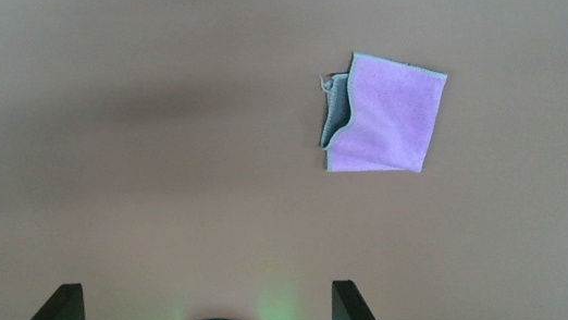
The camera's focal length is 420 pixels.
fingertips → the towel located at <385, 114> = 384 millimeters
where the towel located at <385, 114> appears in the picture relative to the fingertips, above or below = above
